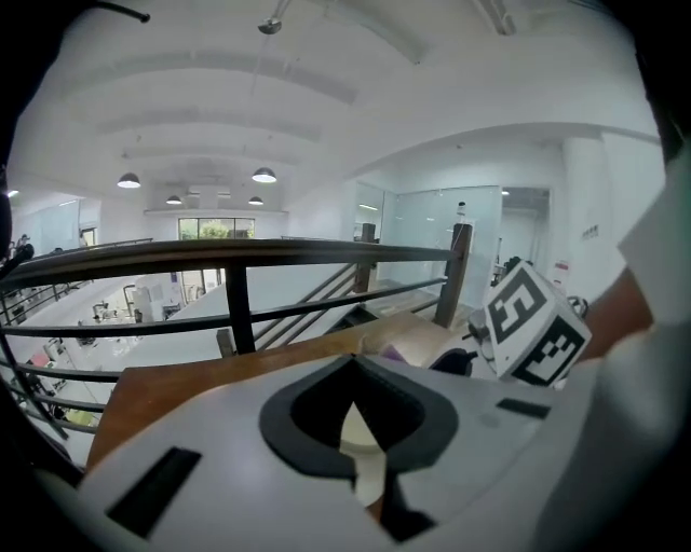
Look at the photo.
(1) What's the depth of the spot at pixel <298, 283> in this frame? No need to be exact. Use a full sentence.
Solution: Seen from the camera, the spot at pixel <298, 283> lies at a depth of 2.0 m.
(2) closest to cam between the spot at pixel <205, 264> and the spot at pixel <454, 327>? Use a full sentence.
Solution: In the comparison between the spot at pixel <205, 264> and the spot at pixel <454, 327>, the closer to the camera is the spot at pixel <205, 264>.
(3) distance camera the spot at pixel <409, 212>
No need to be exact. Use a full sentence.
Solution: From the look of it, the spot at pixel <409, 212> is 3.7 m from the camera.
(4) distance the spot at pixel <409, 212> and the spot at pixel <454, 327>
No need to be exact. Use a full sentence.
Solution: The distance from the spot at pixel <409, 212> to the spot at pixel <454, 327> is 2.9 m.
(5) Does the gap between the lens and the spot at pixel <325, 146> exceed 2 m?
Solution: yes
